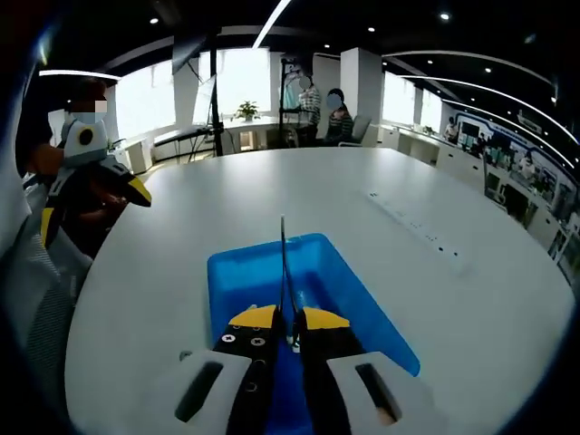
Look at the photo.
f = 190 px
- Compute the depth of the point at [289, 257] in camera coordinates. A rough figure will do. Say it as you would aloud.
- twenty centimetres
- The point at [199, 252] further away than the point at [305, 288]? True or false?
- true
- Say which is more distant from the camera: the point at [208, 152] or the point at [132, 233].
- the point at [208, 152]
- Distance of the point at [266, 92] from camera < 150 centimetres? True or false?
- false
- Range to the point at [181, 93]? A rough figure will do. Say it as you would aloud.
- two hundred ninety-nine centimetres
